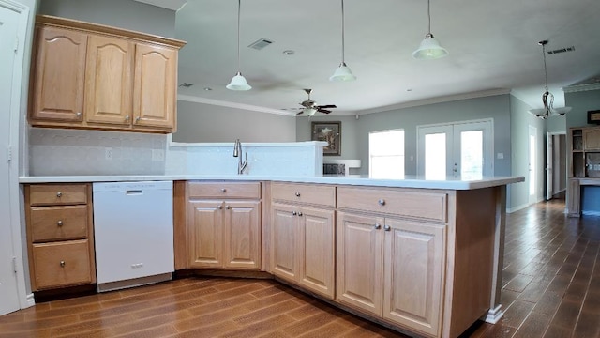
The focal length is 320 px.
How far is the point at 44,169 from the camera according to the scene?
2.66 metres

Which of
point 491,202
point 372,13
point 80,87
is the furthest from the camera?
point 372,13

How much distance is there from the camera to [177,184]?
9.06ft

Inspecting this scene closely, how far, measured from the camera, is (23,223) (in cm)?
222

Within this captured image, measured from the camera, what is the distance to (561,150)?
33.5 feet

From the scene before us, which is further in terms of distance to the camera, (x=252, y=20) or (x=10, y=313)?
(x=252, y=20)

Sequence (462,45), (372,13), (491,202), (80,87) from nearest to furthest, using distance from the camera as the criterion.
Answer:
(491,202) < (80,87) < (372,13) < (462,45)

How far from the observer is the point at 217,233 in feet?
9.00

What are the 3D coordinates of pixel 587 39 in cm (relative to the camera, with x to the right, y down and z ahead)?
(355, -159, 396)

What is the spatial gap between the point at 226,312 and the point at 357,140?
7799mm

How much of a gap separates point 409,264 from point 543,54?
4463 mm

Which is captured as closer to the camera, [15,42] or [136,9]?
[15,42]

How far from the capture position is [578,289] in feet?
8.38

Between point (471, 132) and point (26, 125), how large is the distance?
7.45 m

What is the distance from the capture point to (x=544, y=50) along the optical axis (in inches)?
169

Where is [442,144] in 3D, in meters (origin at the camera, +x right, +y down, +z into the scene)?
(3.35, -0.59, 7.57)

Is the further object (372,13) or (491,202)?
(372,13)

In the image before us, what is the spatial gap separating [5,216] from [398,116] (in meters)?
7.88

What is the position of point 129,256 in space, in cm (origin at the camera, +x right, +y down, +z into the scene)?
(-134, 69, 253)

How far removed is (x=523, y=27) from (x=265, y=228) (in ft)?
11.8

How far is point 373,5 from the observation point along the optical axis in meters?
3.11

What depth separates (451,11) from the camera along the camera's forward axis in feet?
10.6

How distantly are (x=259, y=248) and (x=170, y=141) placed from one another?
143cm
